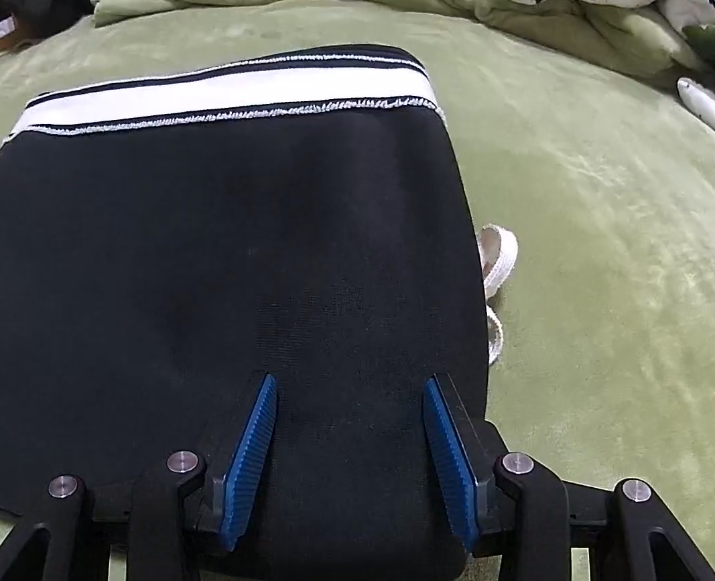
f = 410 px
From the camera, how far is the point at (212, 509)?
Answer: The camera is 2.6in from the point at (212, 509).
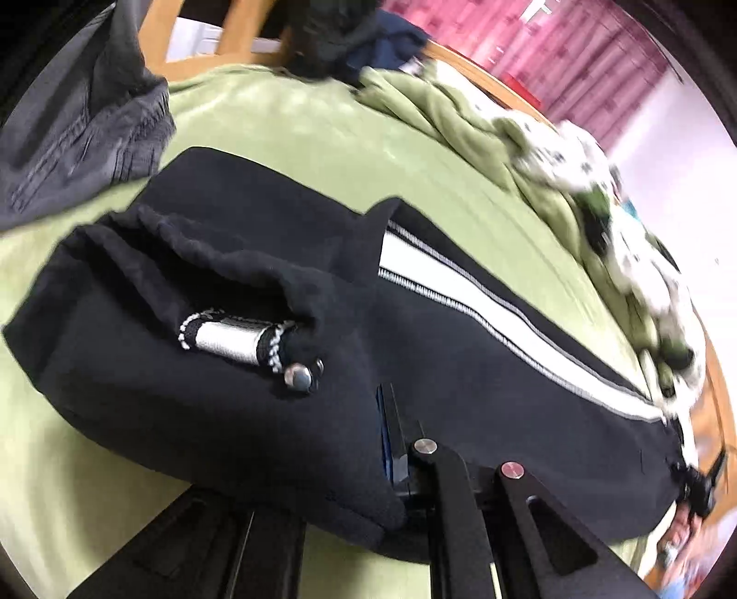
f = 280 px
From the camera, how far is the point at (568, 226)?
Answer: The camera is 22.0in from the point at (568, 226).
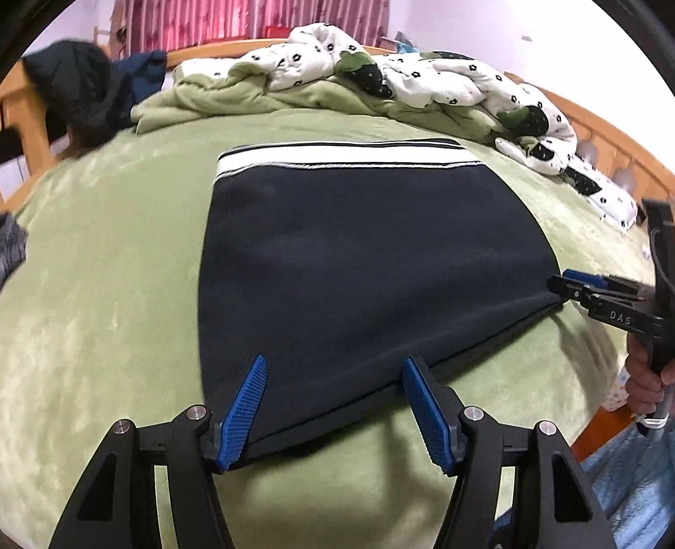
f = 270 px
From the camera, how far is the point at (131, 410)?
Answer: The camera is 4.1in from the point at (131, 410).
